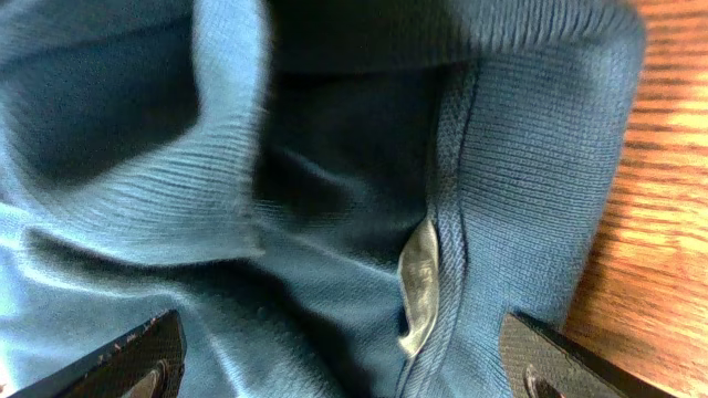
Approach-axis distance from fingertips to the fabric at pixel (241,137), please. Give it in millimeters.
7 mm
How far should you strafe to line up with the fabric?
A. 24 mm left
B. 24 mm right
A
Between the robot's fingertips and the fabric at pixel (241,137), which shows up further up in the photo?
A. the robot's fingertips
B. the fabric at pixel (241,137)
B
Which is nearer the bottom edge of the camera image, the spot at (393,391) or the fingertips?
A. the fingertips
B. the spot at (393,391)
B
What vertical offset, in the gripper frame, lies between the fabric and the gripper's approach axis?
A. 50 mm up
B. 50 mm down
A
